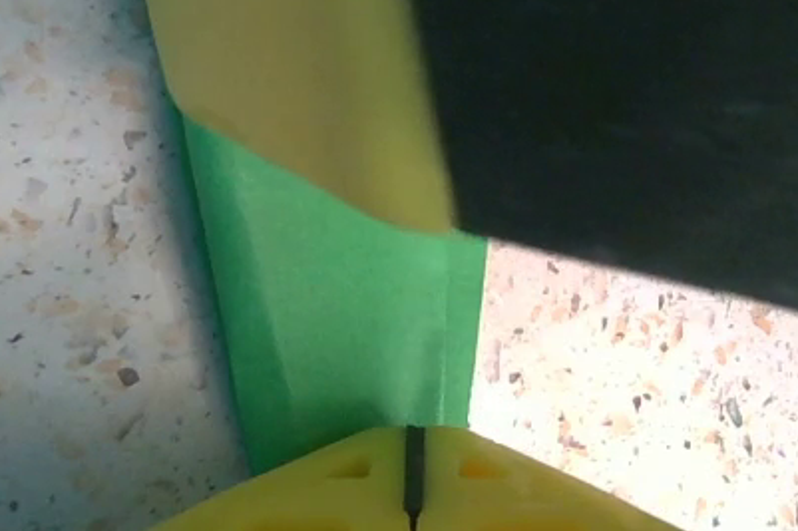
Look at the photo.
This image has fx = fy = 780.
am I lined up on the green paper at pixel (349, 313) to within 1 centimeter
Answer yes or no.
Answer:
No
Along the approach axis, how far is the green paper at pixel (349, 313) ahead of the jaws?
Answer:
Around 0.6 centimeters to go.
